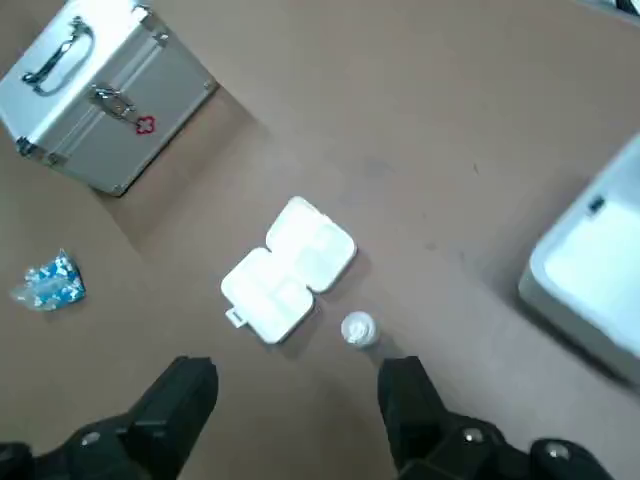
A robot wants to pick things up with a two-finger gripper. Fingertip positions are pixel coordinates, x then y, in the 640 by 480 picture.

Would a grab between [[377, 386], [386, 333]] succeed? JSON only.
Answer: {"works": false, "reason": "slips"}

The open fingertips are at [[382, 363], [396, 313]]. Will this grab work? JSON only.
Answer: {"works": false, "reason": "misses"}

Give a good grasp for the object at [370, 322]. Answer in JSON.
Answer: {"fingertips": [[357, 355], [370, 305]]}

